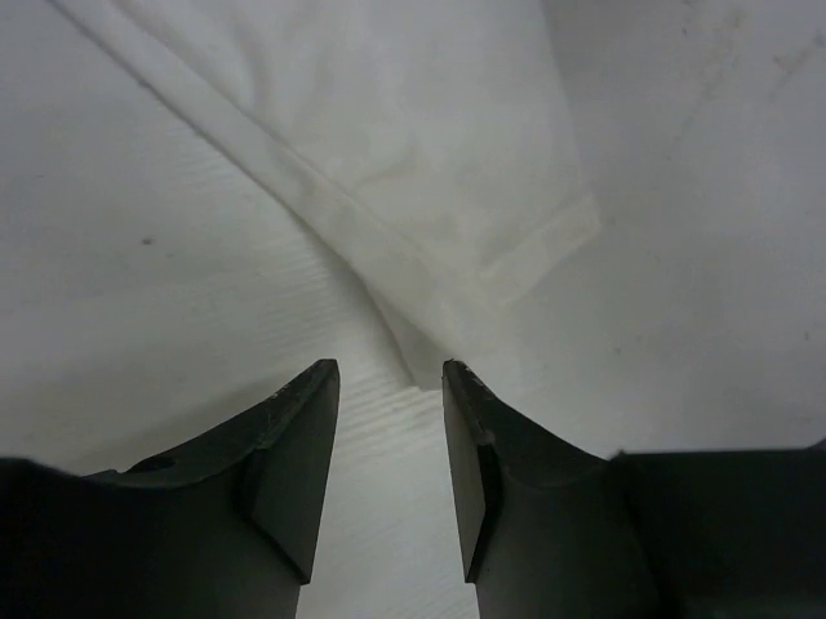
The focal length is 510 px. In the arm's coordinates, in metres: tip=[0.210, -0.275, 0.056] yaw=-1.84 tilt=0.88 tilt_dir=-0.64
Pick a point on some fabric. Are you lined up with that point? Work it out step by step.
Fabric: at (405, 123)
Spot straight below the gripper: (343, 351)
Error right in the picture: about 0.024 m
Error up in the picture: about 0.085 m
Picture right, in the arm's axes = (cos(yaw), sin(yaw)) = (cos(-1.84), sin(-1.84)) = (-0.266, -0.964)
Picture up, in the arm's axes = (-sin(yaw), cos(yaw)) = (0.964, -0.266)
Move = error right * picture right + error up * picture up = 0.024 * (-0.266, -0.964) + 0.085 * (0.964, -0.266) = (0.076, -0.046) m
Target = tip + move = (0.210, -0.275) + (0.076, -0.046) = (0.286, -0.321) m
Distance to move = sqrt(0.076^2 + (-0.046)^2) = 0.089 m
Lined up (within 0.02 m)? 0.089 >= 0.02, so no
